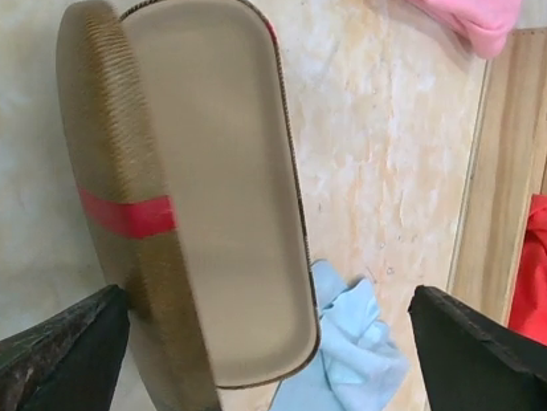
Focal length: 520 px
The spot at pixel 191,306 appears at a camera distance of 14.0 centimetres.
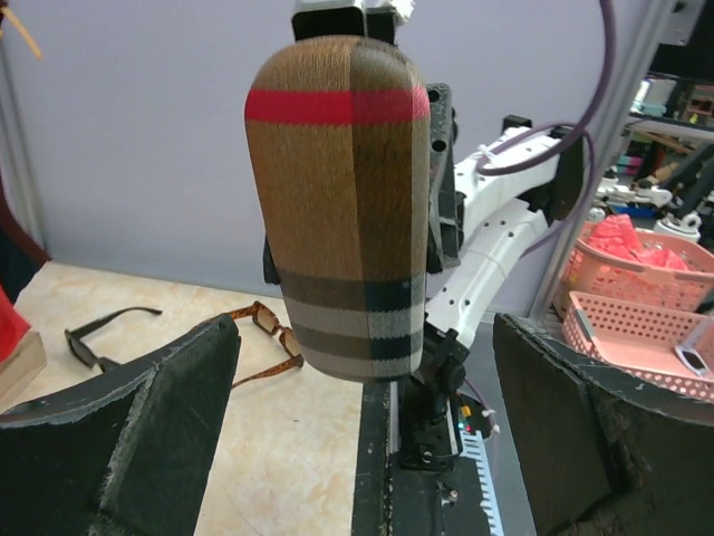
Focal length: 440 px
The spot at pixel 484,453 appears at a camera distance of 57.3 centimetres.
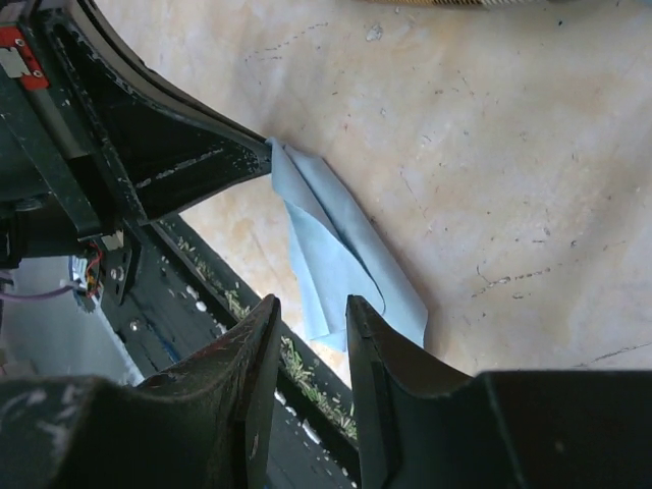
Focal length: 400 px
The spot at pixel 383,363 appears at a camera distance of 8.4 centimetres.
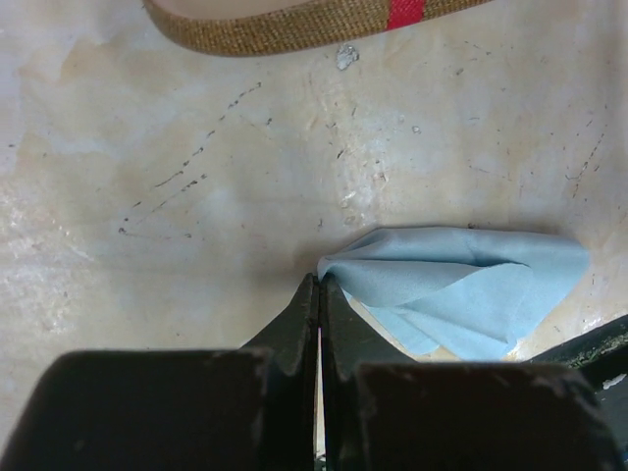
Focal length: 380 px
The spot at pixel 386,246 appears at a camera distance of 15.0 centimetres.
